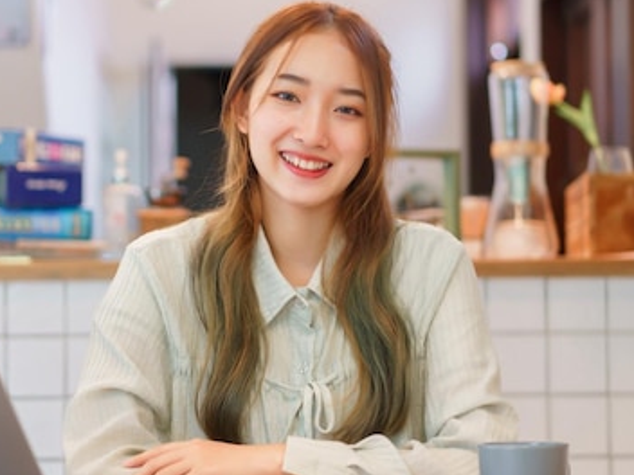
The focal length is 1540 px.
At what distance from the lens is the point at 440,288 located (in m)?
1.99

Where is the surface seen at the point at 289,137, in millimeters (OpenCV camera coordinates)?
(-36, -129, 1988)

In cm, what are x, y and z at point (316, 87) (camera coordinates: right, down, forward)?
(0, -19, 199)

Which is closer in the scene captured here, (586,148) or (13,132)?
(13,132)

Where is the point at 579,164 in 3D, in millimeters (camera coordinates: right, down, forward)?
(1024, -285, 6076)

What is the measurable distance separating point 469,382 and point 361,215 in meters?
0.29

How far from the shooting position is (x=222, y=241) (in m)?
2.02

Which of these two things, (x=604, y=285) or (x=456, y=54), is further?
(x=456, y=54)

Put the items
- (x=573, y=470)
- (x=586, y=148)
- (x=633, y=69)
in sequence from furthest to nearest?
(x=586, y=148)
(x=633, y=69)
(x=573, y=470)

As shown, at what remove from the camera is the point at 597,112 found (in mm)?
5939

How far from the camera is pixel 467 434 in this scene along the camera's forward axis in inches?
72.6

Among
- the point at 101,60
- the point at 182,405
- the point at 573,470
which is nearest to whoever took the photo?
the point at 182,405

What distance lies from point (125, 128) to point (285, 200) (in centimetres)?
543

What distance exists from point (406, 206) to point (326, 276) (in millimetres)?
1587

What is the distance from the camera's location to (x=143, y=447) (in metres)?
1.82

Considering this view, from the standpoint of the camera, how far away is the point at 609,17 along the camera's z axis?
550cm

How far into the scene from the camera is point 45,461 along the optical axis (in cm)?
322

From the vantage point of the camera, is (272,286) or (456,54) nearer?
(272,286)

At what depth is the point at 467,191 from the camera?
7.34 m

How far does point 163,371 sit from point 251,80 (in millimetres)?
407

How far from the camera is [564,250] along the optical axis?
4914 mm

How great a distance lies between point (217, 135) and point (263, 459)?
19.4 ft

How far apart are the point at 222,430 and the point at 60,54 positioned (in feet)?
12.5
